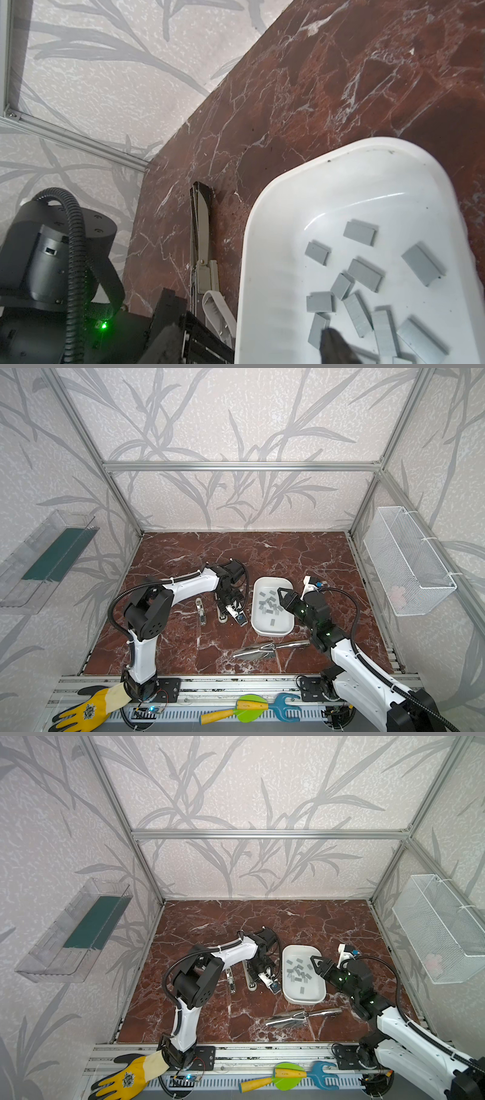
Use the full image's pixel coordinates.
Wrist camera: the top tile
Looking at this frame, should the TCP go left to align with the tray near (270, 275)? Nope
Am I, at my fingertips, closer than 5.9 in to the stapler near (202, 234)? Nope
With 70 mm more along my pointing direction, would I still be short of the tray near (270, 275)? Yep
